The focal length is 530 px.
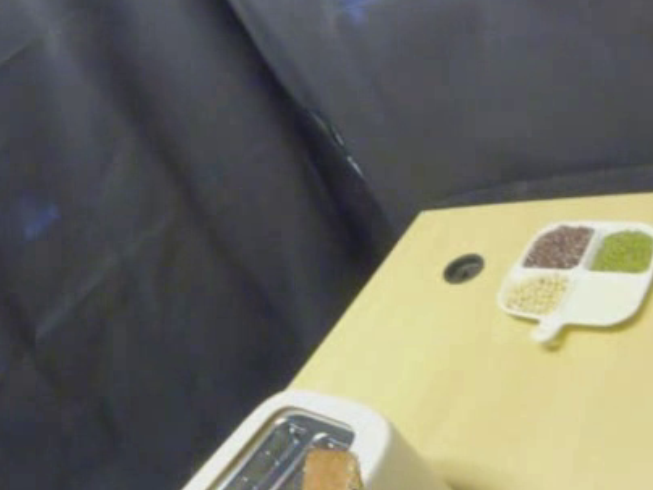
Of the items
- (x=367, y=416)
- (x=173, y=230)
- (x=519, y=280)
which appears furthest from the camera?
(x=173, y=230)

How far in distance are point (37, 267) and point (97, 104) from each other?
302 millimetres

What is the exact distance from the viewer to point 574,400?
38.9 centimetres

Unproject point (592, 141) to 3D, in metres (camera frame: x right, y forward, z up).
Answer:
(0.360, 0.651, 0.171)

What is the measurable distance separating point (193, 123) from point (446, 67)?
415 mm

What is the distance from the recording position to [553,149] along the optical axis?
2.286 ft

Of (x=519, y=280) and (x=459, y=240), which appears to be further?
(x=459, y=240)

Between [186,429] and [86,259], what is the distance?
0.35m

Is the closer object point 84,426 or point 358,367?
point 358,367

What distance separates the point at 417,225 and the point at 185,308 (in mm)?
399

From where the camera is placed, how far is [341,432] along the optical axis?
0.28 meters

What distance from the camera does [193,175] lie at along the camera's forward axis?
0.85m

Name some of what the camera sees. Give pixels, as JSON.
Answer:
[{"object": "white toaster", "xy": [288, 474]}]

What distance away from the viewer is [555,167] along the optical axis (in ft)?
2.33

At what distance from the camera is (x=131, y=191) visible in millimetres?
783

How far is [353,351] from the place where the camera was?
0.65m

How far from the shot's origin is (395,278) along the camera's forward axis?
738 millimetres

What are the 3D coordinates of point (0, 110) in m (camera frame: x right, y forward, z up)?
(-0.495, 0.681, 0.250)
